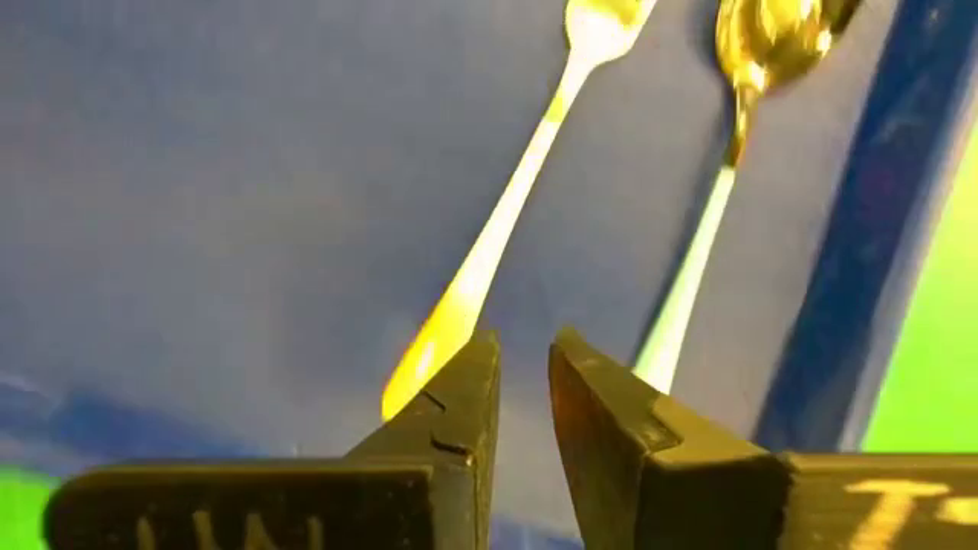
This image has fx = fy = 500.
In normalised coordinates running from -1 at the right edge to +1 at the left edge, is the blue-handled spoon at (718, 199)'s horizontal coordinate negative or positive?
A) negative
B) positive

A

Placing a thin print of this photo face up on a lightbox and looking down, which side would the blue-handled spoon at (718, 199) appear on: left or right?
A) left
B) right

B

